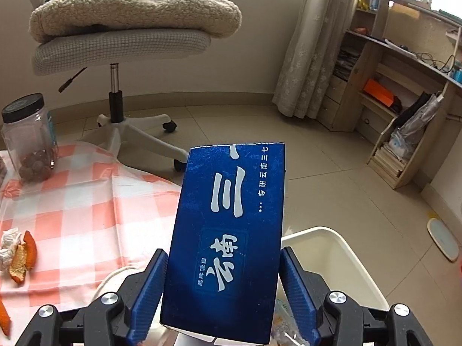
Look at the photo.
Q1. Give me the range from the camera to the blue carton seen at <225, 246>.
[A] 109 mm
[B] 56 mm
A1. [A] 109 mm

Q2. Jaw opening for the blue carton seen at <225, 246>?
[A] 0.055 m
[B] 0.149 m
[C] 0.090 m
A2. [A] 0.055 m

